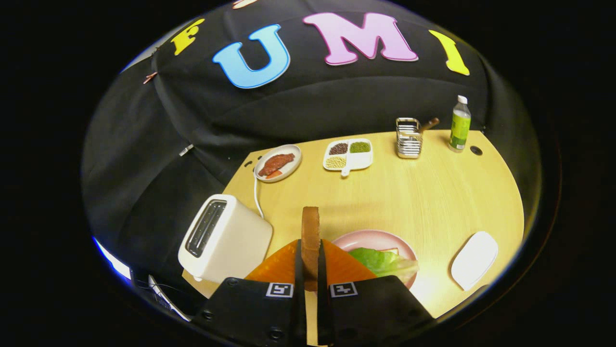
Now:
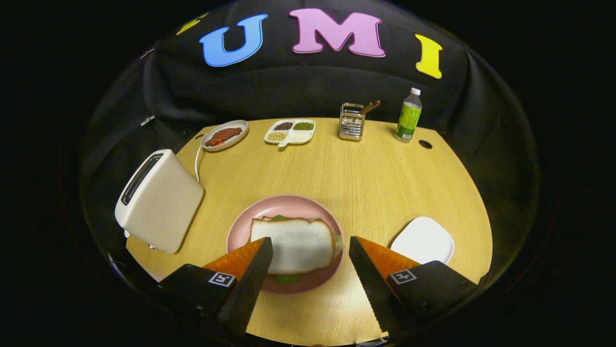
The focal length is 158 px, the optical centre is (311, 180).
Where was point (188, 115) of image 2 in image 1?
[230, 141]
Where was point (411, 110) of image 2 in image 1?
[462, 120]
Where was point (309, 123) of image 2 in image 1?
[364, 142]
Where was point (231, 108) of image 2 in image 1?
[275, 131]
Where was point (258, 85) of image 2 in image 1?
[299, 105]
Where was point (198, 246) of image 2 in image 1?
hidden
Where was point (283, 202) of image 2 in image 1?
[359, 237]
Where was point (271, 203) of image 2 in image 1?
[348, 239]
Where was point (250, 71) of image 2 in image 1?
[287, 91]
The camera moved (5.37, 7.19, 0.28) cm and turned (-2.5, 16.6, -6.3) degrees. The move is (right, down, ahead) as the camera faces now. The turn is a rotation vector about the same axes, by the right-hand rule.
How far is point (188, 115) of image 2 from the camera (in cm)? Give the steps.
In image 1: (230, 141)
Lens distortion: too large to triangulate
Depth by eye ≈ 60.5 cm
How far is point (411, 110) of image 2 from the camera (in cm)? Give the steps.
In image 1: (462, 120)
Lens distortion: too large to triangulate
Depth by eye ≈ 36.8 cm
